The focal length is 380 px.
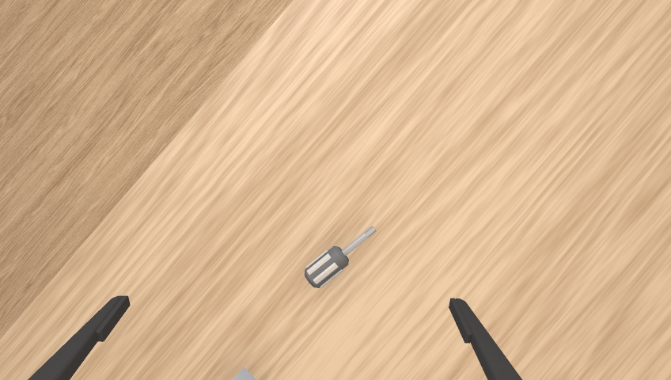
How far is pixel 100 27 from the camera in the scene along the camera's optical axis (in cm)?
139.8

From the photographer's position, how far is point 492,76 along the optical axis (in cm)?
35.7

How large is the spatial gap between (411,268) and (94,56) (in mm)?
1526

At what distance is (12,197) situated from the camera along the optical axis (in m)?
1.369

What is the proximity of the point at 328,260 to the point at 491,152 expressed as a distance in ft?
0.597

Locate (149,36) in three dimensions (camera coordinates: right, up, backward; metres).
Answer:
(-0.679, 0.560, -1.372)

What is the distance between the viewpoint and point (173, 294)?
14.58 inches

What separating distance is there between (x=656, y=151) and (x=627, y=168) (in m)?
0.029

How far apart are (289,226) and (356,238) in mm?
68

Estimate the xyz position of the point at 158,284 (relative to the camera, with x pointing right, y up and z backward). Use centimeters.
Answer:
(-17.6, -9.4, -37.3)

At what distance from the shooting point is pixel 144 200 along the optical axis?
38.3 cm

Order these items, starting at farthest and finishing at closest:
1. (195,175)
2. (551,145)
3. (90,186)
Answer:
1. (90,186)
2. (195,175)
3. (551,145)

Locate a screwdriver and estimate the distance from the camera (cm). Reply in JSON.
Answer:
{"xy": [332, 262], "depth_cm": 33.4}

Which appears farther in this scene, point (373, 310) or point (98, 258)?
point (98, 258)

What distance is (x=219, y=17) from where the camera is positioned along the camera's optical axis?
1350 mm

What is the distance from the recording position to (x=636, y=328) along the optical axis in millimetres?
324

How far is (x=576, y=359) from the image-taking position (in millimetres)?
326

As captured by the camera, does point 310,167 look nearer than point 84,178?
Yes
